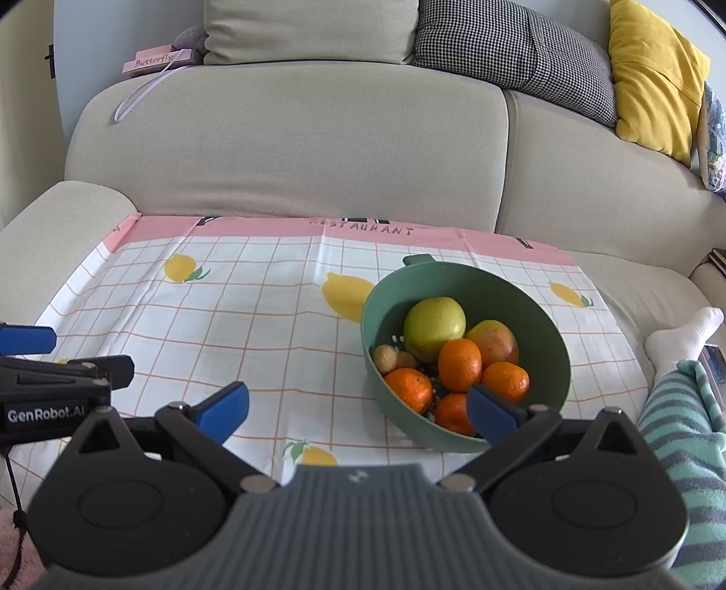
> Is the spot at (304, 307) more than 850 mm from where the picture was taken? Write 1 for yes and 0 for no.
0
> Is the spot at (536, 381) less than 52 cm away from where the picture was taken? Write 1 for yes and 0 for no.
1
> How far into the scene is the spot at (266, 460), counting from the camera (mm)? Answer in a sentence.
Relative to the camera, the spot at (266, 460) sits at a depth of 260 mm.
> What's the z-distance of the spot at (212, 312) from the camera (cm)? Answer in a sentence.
Measured from the camera, the spot at (212, 312) is 38 cm away.
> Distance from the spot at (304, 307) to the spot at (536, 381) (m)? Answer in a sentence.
The vector from the spot at (536, 381) to the spot at (304, 307) has a length of 0.27 m.
